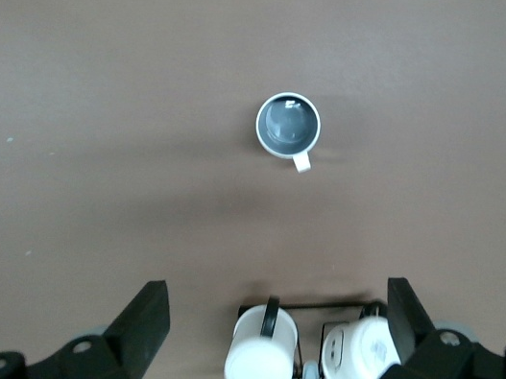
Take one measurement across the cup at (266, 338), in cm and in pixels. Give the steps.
Physical span ≈ 9.1 cm
Endpoints: (233, 338), (297, 338)
Apparent span = 297 − 233 = 64 px
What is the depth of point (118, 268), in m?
0.606
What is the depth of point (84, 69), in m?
0.558
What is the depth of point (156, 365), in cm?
63.3
